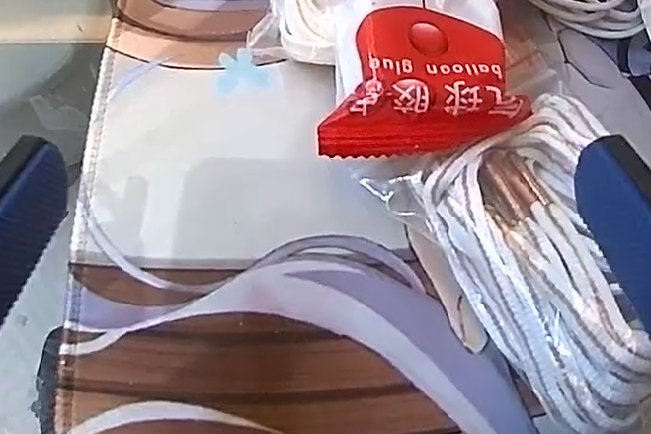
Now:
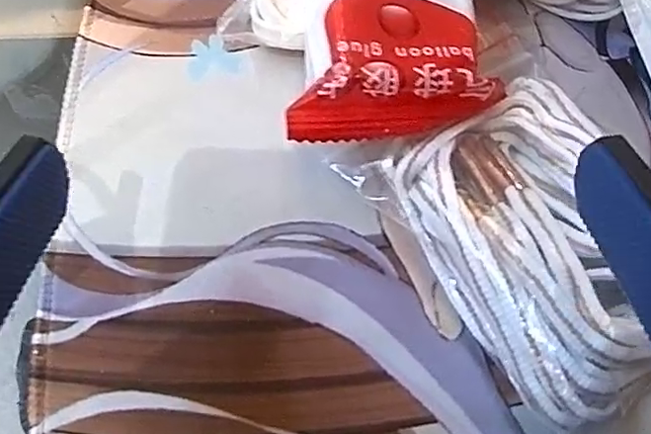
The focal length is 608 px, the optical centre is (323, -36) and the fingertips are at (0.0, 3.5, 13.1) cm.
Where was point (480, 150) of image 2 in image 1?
[506, 166]
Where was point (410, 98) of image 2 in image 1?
[440, 115]
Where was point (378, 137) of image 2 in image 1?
[408, 153]
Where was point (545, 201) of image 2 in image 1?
[570, 217]
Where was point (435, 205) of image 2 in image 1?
[463, 220]
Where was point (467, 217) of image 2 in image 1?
[494, 233]
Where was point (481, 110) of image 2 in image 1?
[508, 127]
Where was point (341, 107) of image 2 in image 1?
[372, 123]
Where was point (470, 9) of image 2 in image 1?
[498, 27]
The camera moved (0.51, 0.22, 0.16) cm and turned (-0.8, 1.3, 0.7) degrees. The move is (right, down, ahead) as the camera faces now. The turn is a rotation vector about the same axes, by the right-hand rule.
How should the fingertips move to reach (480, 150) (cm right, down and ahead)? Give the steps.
In image 1: (506, 166)
Lens distortion: too large to triangulate
Estimated depth ≈ 15.6 cm
Right of the camera ≈ 4.3 cm
Down from the camera ≈ 5.1 cm
From the fingertips = (right, down, depth) - fingertips = (4.3, 5.1, 15.6) - (0.0, 3.5, 13.1) = (4.3, 1.6, 2.5) cm
Would the fingertips close on that exact spot? no
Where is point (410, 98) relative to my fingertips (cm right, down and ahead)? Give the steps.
In image 1: (440, 115)
Lens distortion: too large to triangulate
Estimated depth ≈ 15.3 cm
Right of the camera = (x - centre x) · depth / focal length = (410 - 323) · 15.3 / 608 = 2.2 cm
Down from the camera = (y - centre y) · depth / focal length = (98 - (-36)) · 15.3 / 608 = 3.4 cm
From the fingertips = (right, down, depth) - fingertips = (2.2, 3.4, 15.3) - (0.0, 3.5, 13.1) = (2.2, -0.1, 2.2) cm
Would the fingertips close on that exact spot? no
